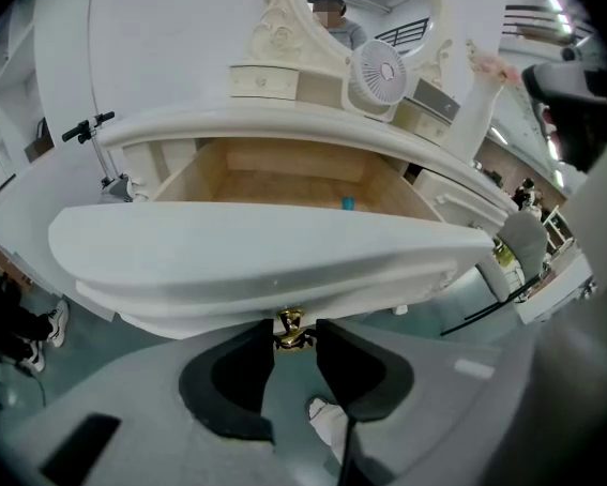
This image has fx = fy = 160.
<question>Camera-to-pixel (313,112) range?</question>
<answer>Around 5.8 in.</answer>
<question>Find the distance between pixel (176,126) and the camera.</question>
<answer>Pixel (176,126) sits about 4.8 in away.</answer>
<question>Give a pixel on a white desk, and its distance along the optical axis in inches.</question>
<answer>(198,124), 5.0 in</answer>
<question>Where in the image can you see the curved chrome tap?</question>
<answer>This image doesn't seem to have a curved chrome tap in it.</answer>
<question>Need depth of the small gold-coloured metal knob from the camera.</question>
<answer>Looks like 3.7 in.</answer>
